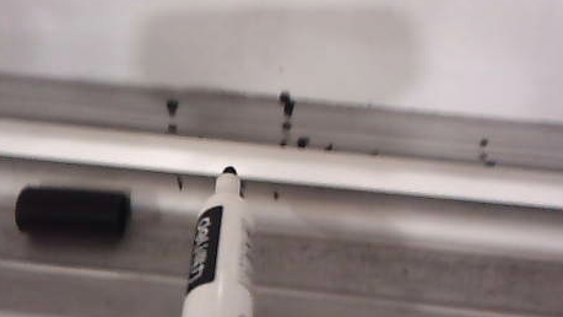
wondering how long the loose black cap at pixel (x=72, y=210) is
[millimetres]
36 millimetres.
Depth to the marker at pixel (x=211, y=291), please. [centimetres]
11.5 centimetres.
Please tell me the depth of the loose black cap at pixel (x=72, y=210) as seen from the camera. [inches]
6.9 inches.
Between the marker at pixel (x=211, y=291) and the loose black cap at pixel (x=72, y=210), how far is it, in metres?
0.078 metres.
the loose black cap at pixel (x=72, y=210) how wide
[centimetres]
1.4 centimetres.
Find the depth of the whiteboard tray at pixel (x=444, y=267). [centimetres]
17.4 centimetres.
